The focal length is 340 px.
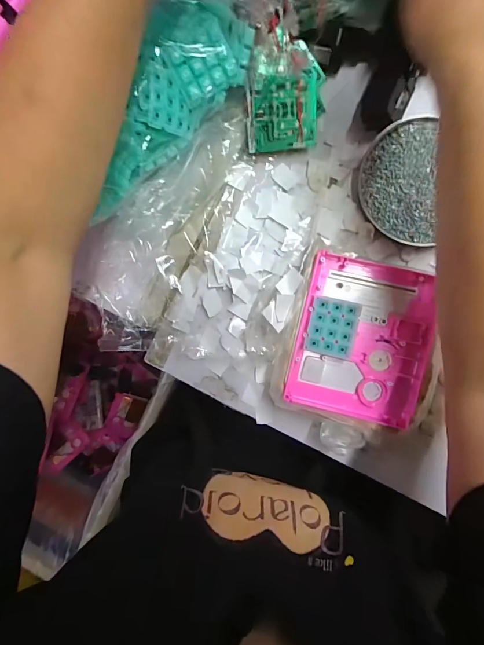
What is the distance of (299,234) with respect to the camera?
39.0 cm

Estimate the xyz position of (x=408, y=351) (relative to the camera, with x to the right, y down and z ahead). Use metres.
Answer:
(0.177, 0.031, 0.360)

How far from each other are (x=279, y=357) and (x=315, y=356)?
3.9 cm

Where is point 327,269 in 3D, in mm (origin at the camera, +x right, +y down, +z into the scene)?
(92, -57, 364)

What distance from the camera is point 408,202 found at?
380mm

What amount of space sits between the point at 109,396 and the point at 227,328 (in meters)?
0.787

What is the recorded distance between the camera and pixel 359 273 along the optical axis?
0.364 meters

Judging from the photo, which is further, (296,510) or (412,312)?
(412,312)

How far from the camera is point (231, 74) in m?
0.317

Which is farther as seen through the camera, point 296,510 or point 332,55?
point 332,55

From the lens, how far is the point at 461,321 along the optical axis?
0.808ft

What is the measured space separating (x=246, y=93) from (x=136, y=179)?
0.485 ft

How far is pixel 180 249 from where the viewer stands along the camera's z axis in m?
0.396

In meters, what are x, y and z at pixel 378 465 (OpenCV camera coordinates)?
(0.157, 0.165, 0.391)

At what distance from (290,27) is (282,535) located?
472mm

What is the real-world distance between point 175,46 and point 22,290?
0.250 m

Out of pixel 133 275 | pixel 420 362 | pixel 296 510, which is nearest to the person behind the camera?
pixel 296 510

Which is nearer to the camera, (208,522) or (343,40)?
(208,522)

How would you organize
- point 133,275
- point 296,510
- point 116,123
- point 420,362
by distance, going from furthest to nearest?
1. point 133,275
2. point 420,362
3. point 296,510
4. point 116,123

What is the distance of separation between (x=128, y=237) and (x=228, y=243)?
0.114 meters

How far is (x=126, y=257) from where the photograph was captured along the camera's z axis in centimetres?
38.3

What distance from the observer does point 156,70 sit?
294 millimetres

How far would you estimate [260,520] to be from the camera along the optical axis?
0.257m
